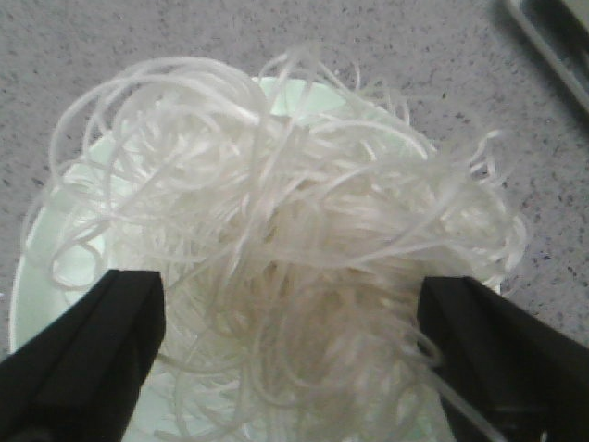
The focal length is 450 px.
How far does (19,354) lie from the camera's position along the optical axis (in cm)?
7.7

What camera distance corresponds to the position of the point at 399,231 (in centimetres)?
12.4

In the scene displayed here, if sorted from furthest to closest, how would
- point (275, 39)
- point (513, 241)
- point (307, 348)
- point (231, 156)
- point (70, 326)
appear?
1. point (275, 39)
2. point (513, 241)
3. point (231, 156)
4. point (307, 348)
5. point (70, 326)

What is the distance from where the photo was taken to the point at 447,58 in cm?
24.6

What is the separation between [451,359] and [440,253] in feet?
0.136

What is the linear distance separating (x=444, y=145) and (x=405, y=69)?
0.177 ft

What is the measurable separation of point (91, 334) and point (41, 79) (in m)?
0.208

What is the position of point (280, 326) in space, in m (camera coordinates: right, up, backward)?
(-0.004, -0.027, -0.119)

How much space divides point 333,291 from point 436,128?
14.3cm

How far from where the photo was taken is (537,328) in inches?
3.23

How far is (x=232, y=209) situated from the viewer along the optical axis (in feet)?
0.453

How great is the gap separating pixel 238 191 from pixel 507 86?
17.4 centimetres

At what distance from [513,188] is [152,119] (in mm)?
165

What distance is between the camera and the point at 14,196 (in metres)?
0.214

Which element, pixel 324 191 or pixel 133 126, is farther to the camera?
pixel 133 126

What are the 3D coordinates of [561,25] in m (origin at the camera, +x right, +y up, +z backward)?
(0.130, 0.095, -0.218)

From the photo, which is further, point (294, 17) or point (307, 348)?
point (294, 17)

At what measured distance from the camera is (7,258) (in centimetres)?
20.3

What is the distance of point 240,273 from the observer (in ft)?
0.417

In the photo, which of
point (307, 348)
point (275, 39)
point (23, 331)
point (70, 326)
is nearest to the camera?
point (70, 326)

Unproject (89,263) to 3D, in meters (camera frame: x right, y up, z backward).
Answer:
(-0.086, -0.018, -0.194)

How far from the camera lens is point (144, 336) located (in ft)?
0.312

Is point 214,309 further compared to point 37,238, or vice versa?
point 37,238
